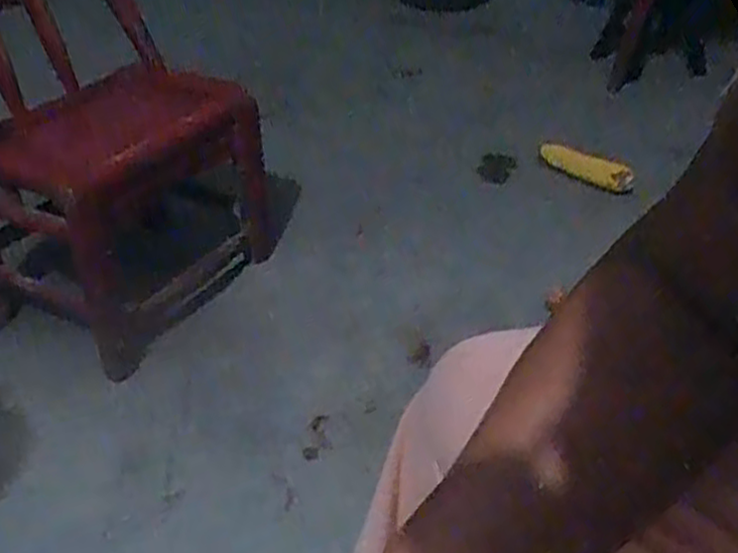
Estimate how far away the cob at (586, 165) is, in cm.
153.1
